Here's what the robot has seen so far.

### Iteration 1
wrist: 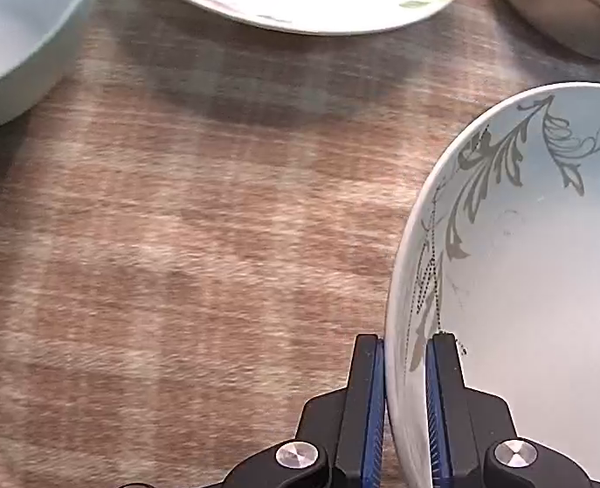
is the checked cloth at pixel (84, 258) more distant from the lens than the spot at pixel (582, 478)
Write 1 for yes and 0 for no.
1
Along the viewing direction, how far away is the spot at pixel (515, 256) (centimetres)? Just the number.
15.4
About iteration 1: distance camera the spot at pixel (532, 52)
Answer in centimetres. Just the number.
25.6
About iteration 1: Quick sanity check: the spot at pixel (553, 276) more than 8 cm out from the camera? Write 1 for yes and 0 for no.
1

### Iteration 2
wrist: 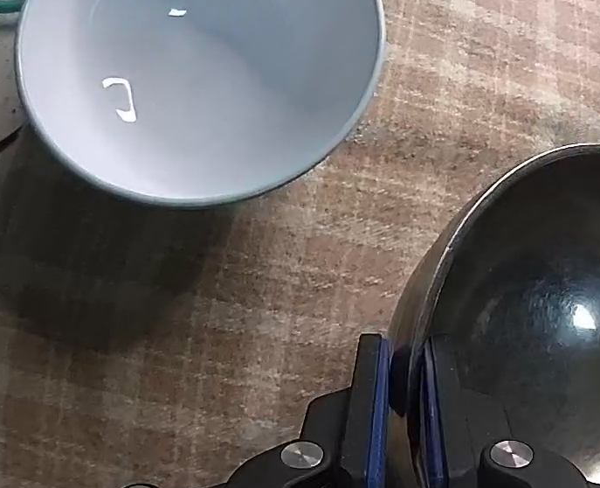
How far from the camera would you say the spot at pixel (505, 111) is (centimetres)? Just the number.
21.7
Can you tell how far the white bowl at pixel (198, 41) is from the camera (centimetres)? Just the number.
17.3
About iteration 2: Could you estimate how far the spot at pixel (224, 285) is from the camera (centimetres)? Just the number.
18.6
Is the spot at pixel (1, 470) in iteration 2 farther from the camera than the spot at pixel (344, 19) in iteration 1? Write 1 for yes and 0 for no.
0
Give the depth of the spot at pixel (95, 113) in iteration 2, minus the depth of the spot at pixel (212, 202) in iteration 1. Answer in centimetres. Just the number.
-5.2
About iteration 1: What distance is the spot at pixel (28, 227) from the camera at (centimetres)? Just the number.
18.9
